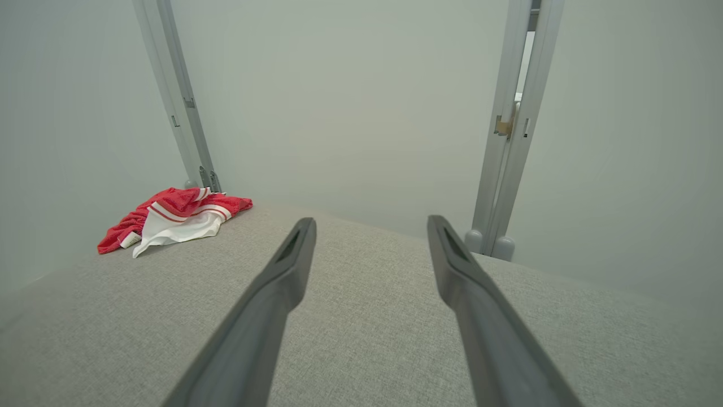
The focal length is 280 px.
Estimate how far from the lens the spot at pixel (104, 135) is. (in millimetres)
747

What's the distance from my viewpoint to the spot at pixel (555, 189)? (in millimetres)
542

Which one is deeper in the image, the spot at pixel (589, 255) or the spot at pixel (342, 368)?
spot at pixel (589, 255)

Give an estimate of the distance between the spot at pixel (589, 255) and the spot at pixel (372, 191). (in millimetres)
498

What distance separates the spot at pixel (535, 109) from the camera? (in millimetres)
507

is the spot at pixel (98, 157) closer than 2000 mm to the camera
yes

